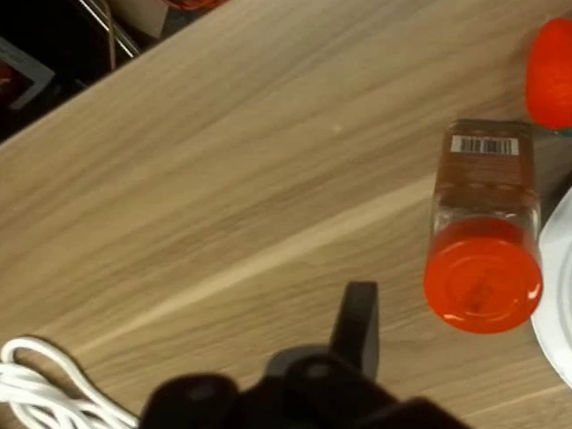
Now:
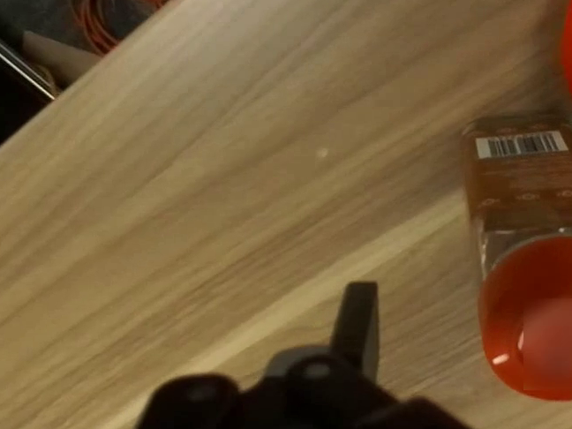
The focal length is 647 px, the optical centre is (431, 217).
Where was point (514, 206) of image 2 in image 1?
[463, 191]
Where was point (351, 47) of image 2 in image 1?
[369, 51]
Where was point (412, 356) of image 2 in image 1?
[389, 300]
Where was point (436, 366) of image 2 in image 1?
[406, 311]
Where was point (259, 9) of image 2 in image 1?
[303, 13]
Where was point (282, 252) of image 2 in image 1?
[296, 201]
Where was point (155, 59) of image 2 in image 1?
[219, 39]
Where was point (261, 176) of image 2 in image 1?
[287, 140]
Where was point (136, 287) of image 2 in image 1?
[178, 212]
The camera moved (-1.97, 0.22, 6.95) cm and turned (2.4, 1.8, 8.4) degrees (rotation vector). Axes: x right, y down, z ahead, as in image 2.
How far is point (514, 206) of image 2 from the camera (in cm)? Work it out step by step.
Same point in image 1: (463, 191)
Lens distortion: small
With the camera's turn undone = (463, 191) rotated by (-2.4, -1.8, -8.4) degrees = (441, 215)
Parallax in x = 441 - 514 = -73 px
Pixels from centre = 441 - 431 = 10 px
Depth = (focal length * move right - pixels from centre * move ahead) / parallax = (647 * (-1.97) - 10 * 6.95) / (-73) = (-1274.59 - 69.5) / (-73) = -1344.09 / (-73) = 18.4 cm
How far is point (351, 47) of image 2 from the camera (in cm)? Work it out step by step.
Same point in image 1: (369, 51)
Lens distortion: small
With the camera's turn undone = (369, 51) rotated by (-2.4, -1.8, -8.4) degrees = (328, 91)
Parallax in y = 91 - 47 = 44 px
Pixels from centre = 91 - 217 = -126 px
Depth = (focal length * move down - pixels from centre * move ahead) / parallax = (647 * 0.22 - (-126) * 6.95) / 44 = (142.34 - (-875.7)) / 44 = 1018.04 / 44 = 23.1 cm
